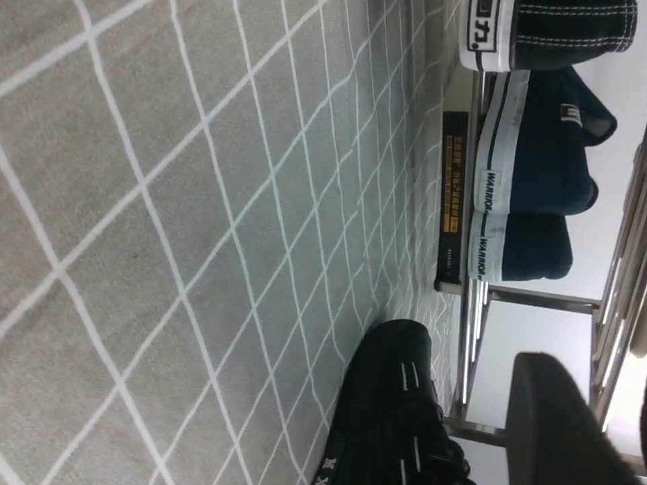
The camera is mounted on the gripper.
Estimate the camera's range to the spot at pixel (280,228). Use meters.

0.292 meters

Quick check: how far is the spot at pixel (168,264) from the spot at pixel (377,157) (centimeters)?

26.4 centimeters

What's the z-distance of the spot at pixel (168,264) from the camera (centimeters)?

20.6 centimeters

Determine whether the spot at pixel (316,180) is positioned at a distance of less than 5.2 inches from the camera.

Nope

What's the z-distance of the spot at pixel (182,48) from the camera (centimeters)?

19.8 centimeters

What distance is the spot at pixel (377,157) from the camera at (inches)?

17.5 inches

